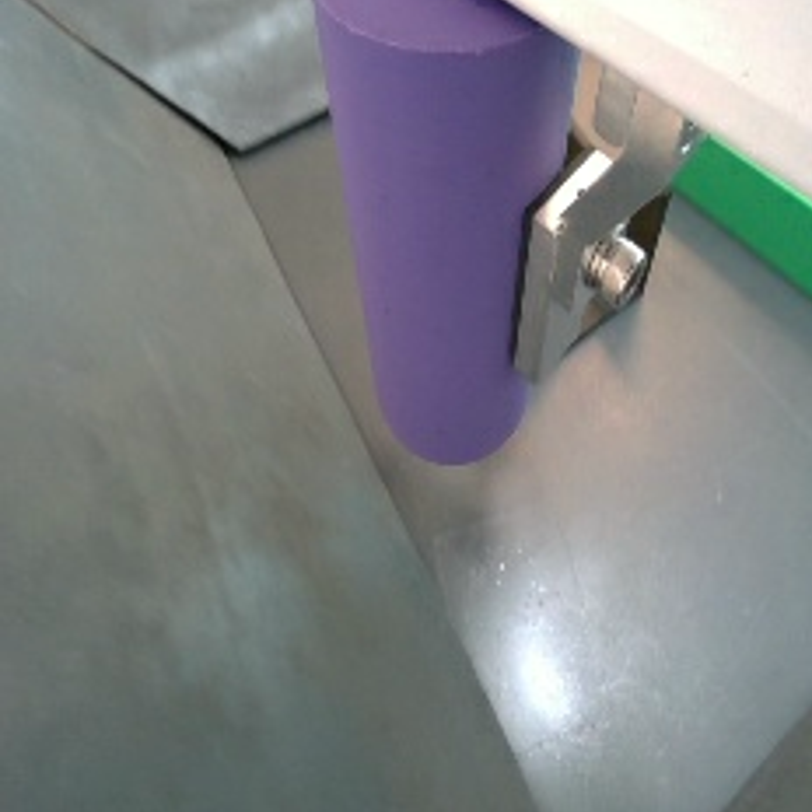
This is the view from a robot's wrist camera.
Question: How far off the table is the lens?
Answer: The lens's height over the table is 30.7 cm.

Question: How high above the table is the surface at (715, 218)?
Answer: Relative to the table, the height of the surface at (715, 218) is 0.0 cm.

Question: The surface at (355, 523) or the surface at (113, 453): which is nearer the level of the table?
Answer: The one that's lower is the surface at (355, 523).

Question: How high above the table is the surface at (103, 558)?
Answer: Measured up from the table, the surface at (103, 558) is at 12.5 cm.

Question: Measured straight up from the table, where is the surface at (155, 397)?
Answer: Measured up from the table, the surface at (155, 397) is at 9.9 cm.

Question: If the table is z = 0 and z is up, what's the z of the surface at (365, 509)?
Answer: Relative to the table, the height of the surface at (365, 509) is 2.9 cm.

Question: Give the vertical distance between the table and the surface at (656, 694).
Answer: Relative to the table, the height of the surface at (656, 694) is 0.0 cm.

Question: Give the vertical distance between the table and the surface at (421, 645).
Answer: Relative to the table, the height of the surface at (421, 645) is 3.1 cm.

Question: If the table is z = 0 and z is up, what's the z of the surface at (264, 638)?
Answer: Relative to the table, the height of the surface at (264, 638) is 8.8 cm.

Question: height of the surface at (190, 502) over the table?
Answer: Measured up from the table, the surface at (190, 502) is at 9.7 cm.

